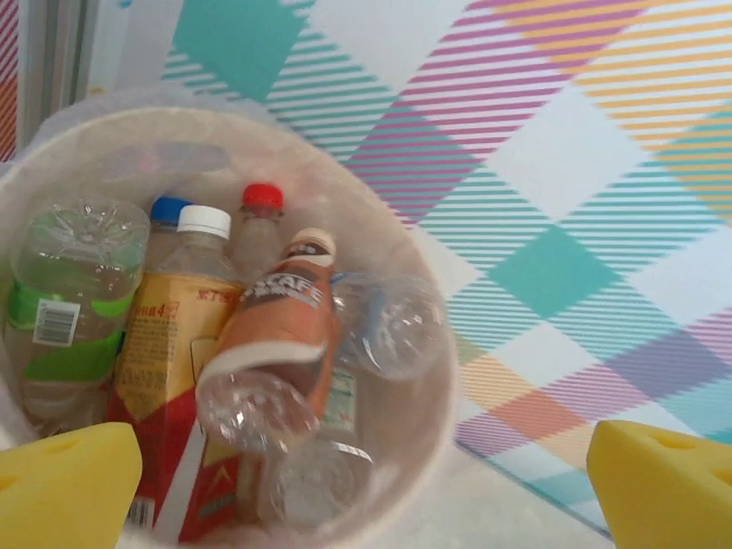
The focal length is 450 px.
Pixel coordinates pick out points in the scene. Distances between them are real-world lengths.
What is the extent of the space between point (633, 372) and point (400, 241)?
335 mm

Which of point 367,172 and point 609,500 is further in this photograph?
point 367,172

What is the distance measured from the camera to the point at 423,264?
1.071 ft

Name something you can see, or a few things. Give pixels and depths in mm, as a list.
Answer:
- bottles [270, 332]: 203 mm

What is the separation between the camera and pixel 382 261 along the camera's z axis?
34.8cm

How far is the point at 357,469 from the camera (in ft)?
0.799

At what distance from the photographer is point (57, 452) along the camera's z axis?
76 mm

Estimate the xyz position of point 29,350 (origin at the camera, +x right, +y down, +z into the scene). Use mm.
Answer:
(-174, 39, 234)

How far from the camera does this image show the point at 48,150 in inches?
8.41

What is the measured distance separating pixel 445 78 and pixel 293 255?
17.8cm

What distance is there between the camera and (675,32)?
0.914 feet

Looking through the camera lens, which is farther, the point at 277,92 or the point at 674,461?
the point at 277,92

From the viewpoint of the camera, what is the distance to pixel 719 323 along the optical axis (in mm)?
414

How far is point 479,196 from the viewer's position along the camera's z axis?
1.286 feet

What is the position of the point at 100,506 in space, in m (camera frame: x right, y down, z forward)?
(-0.047, 0.041, 0.080)

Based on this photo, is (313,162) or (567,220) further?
(567,220)

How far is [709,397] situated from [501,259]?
290mm

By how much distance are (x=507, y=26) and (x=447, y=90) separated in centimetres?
5.8
